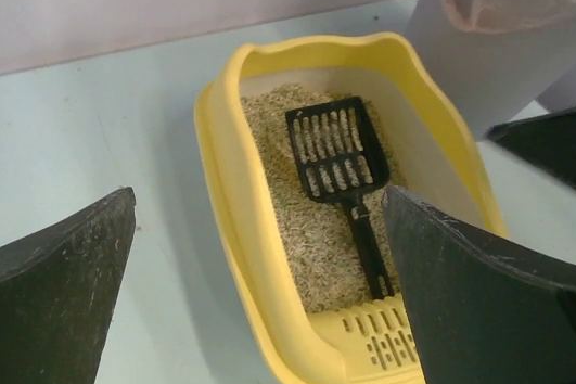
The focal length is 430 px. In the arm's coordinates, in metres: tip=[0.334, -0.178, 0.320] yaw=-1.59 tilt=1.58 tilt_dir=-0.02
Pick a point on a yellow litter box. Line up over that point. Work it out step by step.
Yellow litter box: pixel (357, 349)
Where the gripper would land: (205, 369)
Gap right in the picture ≈ 0.114 m
Gap up in the picture ≈ 0.000 m
Picture right, in the arm's axes = (cos(yaw), sin(yaw)) = (cos(-1.59), sin(-1.59)) = (-0.019, -1.000)
Picture up, in the arm's axes = (-sin(yaw), cos(yaw)) = (1.000, -0.019)
Move = gap right × picture right + gap up × picture up = 0.114 × (-0.019, -1.000) + 0.000 × (1.000, -0.019) = (-0.002, -0.114) m
Goal = tip + move = (0.334, -0.178) + (-0.002, -0.114) = (0.332, -0.292) m
Distance to move = √((-0.002)² + (-0.114)²) = 0.114 m
Already lined up (within 0.02 m)? 0.114 ≥ 0.02, so no
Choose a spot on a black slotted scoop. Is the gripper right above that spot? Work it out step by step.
Black slotted scoop: pixel (340, 157)
Where the gripper would land: (205, 369)
Gap right in the picture ≈ 0.136 m
Gap up in the picture ≈ 0.213 m
Picture right, in the arm's axes = (cos(yaw), sin(yaw)) = (cos(-1.59), sin(-1.59)) = (-0.019, -1.000)
Picture up, in the arm's axes = (-sin(yaw), cos(yaw)) = (1.000, -0.019)
Move = gap right × picture right + gap up × picture up = 0.136 × (-0.019, -1.000) + 0.213 × (1.000, -0.019) = (0.210, -0.140) m
Goal = tip + move = (0.334, -0.178) + (0.210, -0.140) = (0.544, -0.318) m
Distance to move = √(0.210² + (-0.140)²) = 0.252 m
Lined up (within 0.02 m)? 0.252 ≥ 0.02, so no
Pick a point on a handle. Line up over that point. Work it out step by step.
Handle: pixel (357, 212)
Where the gripper would land: (205, 369)
Gap right in the picture ≈ 0.150 m
Gap up in the picture ≈ 0.149 m
Picture right, in the arm's axes = (cos(yaw), sin(yaw)) = (cos(-1.59), sin(-1.59)) = (-0.019, -1.000)
Picture up, in the arm's axes = (-sin(yaw), cos(yaw)) = (1.000, -0.019)
Move = gap right × picture right + gap up × picture up = 0.150 × (-0.019, -1.000) + 0.149 × (1.000, -0.019) = (0.146, -0.153) m
Goal = tip + move = (0.334, -0.178) + (0.146, -0.153) = (0.480, -0.331) m
Distance to move = √(0.146² + (-0.153)²) = 0.211 m
Already lined up (within 0.02 m)? 0.211 ≥ 0.02, so no
